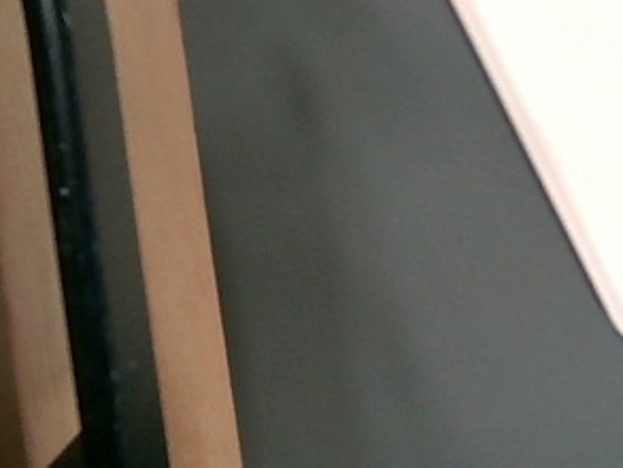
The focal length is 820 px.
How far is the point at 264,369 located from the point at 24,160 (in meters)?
0.264

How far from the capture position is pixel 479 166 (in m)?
0.376

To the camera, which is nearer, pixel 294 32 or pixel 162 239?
pixel 162 239

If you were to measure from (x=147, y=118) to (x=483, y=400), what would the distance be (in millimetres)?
226

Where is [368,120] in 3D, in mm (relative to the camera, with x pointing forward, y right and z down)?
(389, 28, -54)

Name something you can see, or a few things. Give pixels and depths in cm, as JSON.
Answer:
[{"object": "handle bar", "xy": [94, 235], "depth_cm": 12.6}]

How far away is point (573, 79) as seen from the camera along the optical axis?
357 millimetres

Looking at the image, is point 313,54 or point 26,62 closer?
point 26,62

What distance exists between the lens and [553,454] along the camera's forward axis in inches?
15.28

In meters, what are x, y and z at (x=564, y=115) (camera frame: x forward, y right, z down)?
(0.360, 0.115, -0.053)

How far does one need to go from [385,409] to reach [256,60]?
0.181 metres

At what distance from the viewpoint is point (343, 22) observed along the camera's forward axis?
38.5cm

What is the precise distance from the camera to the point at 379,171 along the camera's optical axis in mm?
391

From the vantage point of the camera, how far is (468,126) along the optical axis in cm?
37.5

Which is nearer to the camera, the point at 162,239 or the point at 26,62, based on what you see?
the point at 26,62

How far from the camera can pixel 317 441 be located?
1.389 ft

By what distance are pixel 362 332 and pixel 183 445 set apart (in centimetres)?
18.4

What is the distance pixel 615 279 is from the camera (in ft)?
1.200
